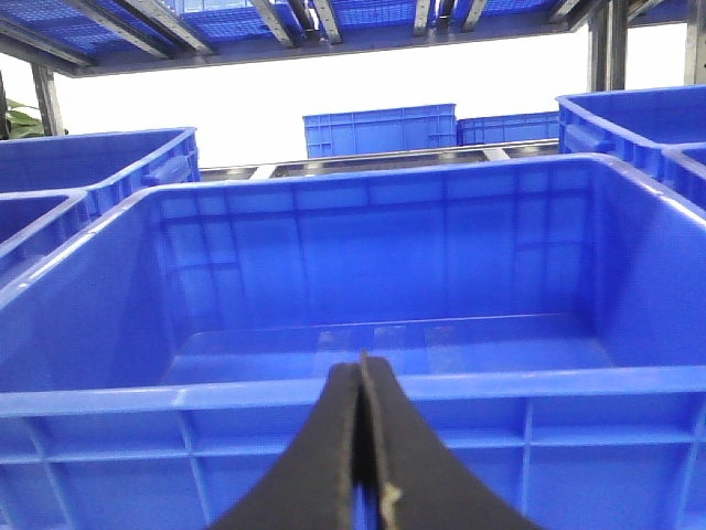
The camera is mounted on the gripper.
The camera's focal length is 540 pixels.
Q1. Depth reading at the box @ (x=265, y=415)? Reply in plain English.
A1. The estimated depth of the box @ (x=265, y=415) from the camera is 22.3 centimetres.

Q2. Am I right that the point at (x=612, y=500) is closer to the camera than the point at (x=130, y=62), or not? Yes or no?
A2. yes

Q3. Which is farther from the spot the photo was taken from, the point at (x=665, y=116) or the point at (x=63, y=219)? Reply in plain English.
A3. Between the point at (x=665, y=116) and the point at (x=63, y=219), the object deeper in the scene is the point at (x=665, y=116).

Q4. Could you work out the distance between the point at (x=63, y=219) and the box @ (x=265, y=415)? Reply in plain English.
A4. The real-world distance between the point at (x=63, y=219) and the box @ (x=265, y=415) is approximately 33.8 centimetres.

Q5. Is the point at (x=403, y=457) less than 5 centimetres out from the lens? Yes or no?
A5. no

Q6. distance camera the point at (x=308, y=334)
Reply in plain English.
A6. The photo places the point at (x=308, y=334) at a depth of 55.4 centimetres.

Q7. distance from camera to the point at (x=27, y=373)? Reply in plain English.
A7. The distance from the camera to the point at (x=27, y=373) is 32.5 centimetres.

